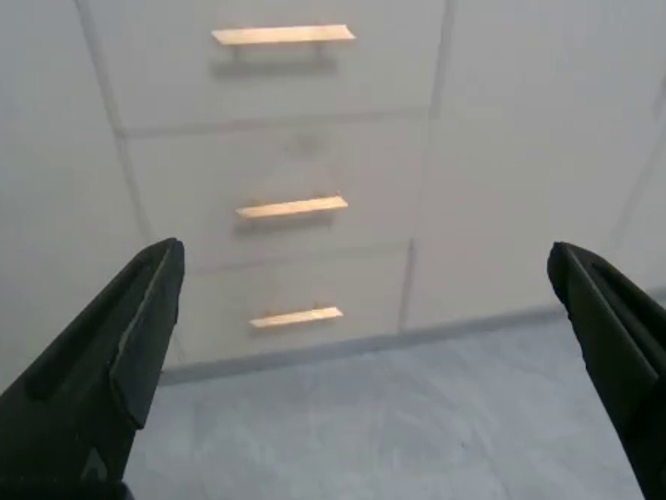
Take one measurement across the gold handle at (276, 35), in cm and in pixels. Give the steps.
Actual size ≈ 15.3 cm
Endpoints: (215, 38), (350, 32)
Size in pixels = sqrt((350 - 215)^2 + (38 - 32)^2) = 135 px
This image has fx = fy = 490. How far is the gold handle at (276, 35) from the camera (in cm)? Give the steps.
Distance = focal length * actual size / size in pixels = 490 * 15.3 / 135 = 55.5 cm
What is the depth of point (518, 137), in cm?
72.7
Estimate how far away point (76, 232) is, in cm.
65.2
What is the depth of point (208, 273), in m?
0.76
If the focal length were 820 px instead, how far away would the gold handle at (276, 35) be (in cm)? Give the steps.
Distance = focal length * actual size / size in pixels = 820 * 15.3 / 135 = 92.9 cm
